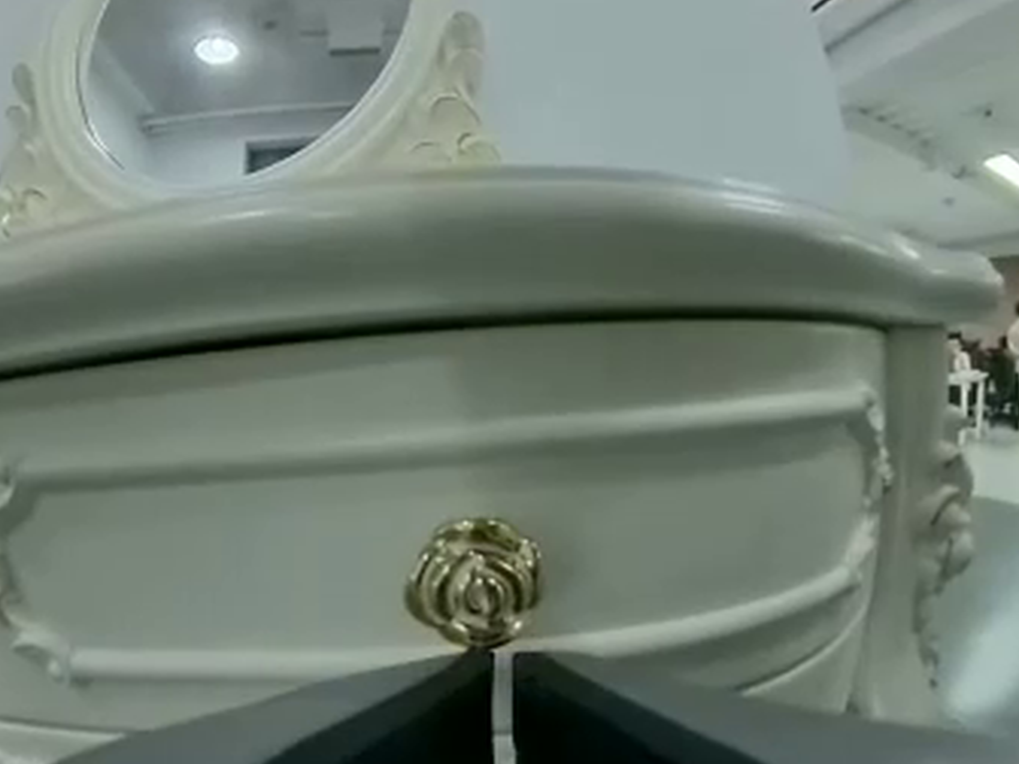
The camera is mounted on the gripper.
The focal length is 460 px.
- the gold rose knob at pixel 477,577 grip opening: 3.0 cm.
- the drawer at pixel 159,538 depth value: 11.1 cm.
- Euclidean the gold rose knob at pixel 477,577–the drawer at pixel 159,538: 9.3 cm.
